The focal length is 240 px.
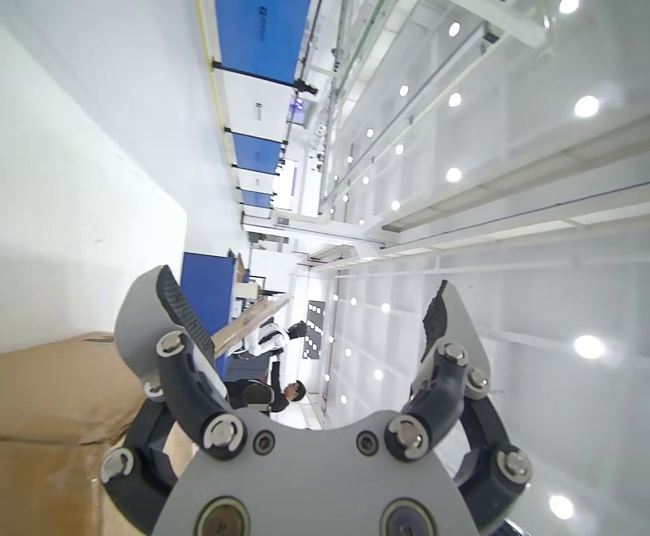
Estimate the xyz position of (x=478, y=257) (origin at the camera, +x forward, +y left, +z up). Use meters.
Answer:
(6.265, -4.254, 0.453)

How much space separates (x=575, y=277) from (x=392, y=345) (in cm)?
520.2

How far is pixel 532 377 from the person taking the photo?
4.869m

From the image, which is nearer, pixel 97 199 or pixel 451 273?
pixel 97 199

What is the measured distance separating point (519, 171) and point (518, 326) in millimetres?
3334

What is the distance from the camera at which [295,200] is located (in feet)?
27.683

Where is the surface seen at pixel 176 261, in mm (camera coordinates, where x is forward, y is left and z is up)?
(704, 408, 39)

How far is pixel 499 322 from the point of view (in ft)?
18.485

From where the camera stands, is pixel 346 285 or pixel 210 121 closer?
pixel 210 121

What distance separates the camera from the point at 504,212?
5351mm

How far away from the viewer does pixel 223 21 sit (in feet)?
7.405

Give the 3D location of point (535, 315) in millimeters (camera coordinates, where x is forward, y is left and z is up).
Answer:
(4966, -4691, -876)

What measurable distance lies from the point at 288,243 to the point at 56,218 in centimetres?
941.3

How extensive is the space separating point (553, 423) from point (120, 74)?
25.230 ft

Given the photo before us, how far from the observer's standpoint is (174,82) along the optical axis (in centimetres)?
196.4

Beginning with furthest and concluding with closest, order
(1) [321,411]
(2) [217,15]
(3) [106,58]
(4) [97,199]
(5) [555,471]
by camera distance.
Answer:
(1) [321,411] > (5) [555,471] > (2) [217,15] > (3) [106,58] > (4) [97,199]

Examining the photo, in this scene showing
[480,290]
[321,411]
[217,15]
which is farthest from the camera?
[321,411]

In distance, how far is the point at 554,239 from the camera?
4552mm

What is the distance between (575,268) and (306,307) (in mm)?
7860

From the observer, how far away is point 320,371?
10093 millimetres

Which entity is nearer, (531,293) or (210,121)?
(210,121)

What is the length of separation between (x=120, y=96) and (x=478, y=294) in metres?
7.383

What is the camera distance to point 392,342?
834.5 centimetres
